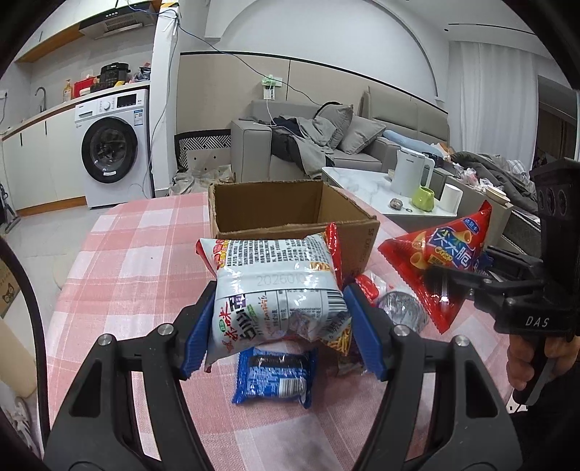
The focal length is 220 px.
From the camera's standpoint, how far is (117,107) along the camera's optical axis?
1425mm

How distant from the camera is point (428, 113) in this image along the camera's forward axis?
119.61 inches

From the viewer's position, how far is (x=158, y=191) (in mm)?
2058

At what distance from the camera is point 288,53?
2.269 metres

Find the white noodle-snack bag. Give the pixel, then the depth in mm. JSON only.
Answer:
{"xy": [275, 286], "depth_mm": 111}

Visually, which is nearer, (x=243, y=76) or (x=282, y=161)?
(x=282, y=161)

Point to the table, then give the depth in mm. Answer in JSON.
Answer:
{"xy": [120, 261], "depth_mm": 401}

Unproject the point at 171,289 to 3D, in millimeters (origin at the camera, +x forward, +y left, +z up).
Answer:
(366, 207, -110)

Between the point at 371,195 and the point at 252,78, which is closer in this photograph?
the point at 371,195

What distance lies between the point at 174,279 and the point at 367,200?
0.973m

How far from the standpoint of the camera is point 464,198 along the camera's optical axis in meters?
1.224

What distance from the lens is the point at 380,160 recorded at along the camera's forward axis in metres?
2.279

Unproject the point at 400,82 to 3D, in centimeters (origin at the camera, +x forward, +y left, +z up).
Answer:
(279.2, -195.9, 249.0)

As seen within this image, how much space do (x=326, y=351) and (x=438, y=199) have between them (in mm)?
1720

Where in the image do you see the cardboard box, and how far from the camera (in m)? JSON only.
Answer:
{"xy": [290, 214], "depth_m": 0.555}

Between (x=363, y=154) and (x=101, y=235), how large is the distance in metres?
2.568

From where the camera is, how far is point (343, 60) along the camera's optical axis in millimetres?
2459

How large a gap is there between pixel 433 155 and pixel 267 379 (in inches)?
82.31

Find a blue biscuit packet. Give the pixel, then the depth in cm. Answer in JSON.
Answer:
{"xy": [274, 377], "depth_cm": 23.9}

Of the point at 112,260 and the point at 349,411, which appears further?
the point at 112,260

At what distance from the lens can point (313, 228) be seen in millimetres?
334
